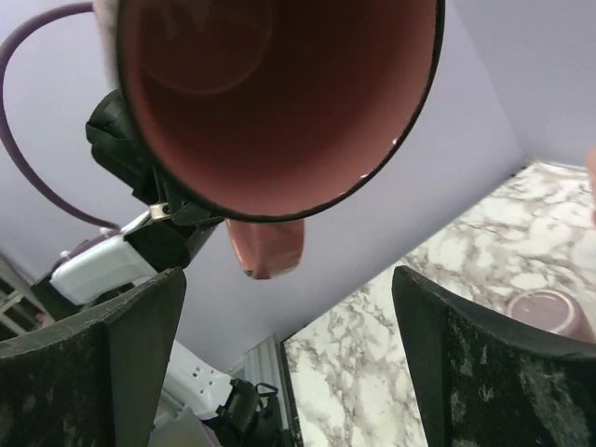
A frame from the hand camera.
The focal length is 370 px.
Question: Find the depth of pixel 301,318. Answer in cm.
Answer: roughly 90.3 cm

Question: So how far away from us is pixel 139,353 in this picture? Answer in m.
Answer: roughly 0.108 m

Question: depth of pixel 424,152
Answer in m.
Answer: roughly 0.819 m

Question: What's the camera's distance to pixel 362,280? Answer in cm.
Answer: roughly 89.5 cm

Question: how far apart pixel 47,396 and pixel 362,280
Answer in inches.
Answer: roughly 33.7 in

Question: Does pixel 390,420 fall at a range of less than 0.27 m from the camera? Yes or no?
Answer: no

